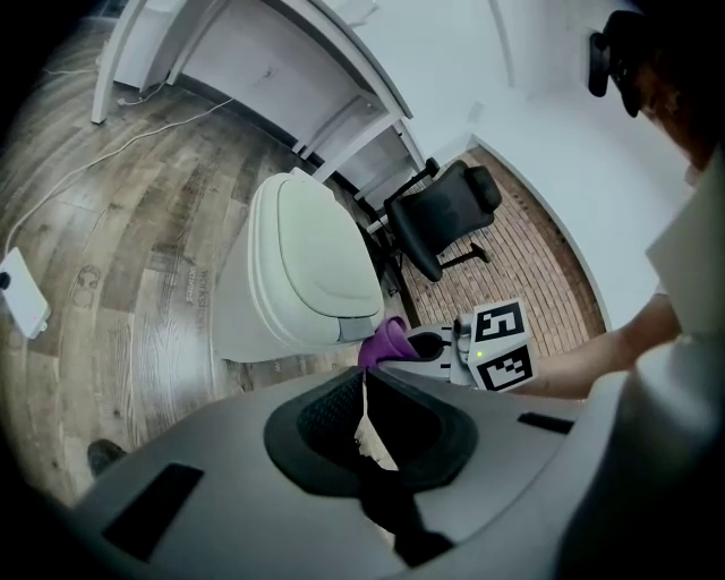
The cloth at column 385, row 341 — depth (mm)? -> ~223 mm.
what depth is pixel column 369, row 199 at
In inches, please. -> ~69.8 in.
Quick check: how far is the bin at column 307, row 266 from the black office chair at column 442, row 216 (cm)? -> ~119.5 cm.
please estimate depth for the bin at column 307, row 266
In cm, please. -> ~18.0 cm.
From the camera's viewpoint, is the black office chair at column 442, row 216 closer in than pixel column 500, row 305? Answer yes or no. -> No.
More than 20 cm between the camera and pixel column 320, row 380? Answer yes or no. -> No.
